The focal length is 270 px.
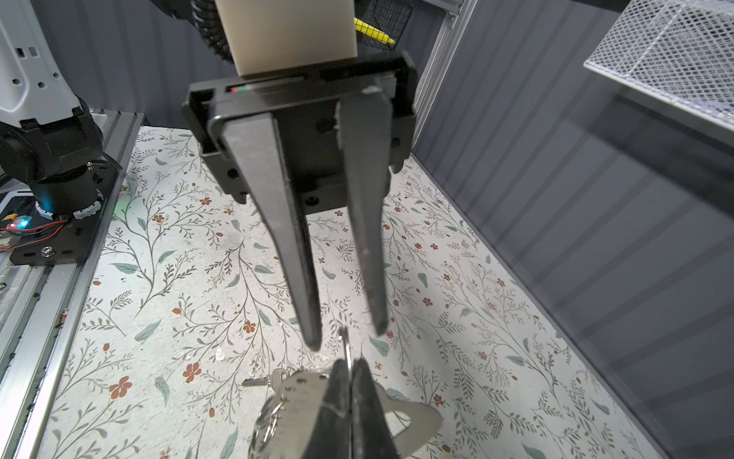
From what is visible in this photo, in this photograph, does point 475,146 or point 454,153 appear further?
point 454,153

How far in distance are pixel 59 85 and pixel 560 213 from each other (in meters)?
0.783

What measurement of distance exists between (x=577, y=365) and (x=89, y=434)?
65.8 centimetres

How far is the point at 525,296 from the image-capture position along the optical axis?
0.569 meters

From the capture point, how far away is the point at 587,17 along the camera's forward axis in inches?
19.30

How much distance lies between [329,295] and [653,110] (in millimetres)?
558

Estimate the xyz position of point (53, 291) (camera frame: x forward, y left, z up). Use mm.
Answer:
(306, 376, -69)

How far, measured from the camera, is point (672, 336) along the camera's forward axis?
0.434 m

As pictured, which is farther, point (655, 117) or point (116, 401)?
point (655, 117)

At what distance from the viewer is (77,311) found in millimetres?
301

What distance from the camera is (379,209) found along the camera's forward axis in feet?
0.318

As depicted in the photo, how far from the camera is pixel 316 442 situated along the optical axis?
0.061m

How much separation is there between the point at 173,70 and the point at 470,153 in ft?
2.397

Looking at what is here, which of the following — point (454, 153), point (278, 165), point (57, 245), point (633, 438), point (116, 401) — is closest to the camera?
point (278, 165)

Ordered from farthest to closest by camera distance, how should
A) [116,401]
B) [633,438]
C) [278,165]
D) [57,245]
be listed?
[633,438] → [57,245] → [116,401] → [278,165]

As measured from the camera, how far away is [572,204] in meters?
0.533

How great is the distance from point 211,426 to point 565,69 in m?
0.754

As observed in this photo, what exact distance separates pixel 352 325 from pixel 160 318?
24.7 centimetres

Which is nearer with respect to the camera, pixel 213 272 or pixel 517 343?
pixel 213 272

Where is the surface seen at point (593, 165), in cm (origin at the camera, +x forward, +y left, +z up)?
(50.1, -39.9, 10.7)

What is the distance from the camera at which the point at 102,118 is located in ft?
1.770

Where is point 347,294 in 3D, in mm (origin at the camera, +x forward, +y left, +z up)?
(437, 33, -97)

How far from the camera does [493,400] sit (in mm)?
395
